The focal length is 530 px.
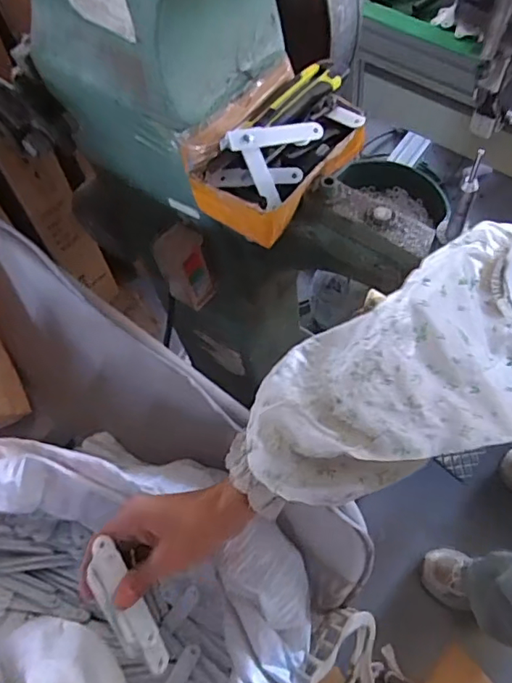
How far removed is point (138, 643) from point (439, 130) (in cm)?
98.8

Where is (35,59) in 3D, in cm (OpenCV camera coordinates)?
(-21.6, -29.8, 59.5)

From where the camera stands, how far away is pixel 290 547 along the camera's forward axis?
50.5 centimetres

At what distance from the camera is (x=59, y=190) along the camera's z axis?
122.4cm

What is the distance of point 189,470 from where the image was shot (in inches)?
21.27

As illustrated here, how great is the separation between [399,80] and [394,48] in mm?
76

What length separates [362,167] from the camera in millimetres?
646

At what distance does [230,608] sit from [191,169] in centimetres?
41.3

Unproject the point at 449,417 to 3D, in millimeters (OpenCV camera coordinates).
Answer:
(148, 55, 375)

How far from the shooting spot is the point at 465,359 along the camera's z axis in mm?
355

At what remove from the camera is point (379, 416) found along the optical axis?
395mm

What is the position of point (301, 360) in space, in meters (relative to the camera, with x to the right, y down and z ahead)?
(0.046, 0.014, 0.443)

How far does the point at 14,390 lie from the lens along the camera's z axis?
665 millimetres

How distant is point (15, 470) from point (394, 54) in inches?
33.17

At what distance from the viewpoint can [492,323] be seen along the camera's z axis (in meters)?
0.303

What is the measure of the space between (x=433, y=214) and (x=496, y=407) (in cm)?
35.4

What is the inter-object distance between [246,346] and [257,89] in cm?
50.8

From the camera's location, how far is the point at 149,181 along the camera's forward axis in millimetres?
643
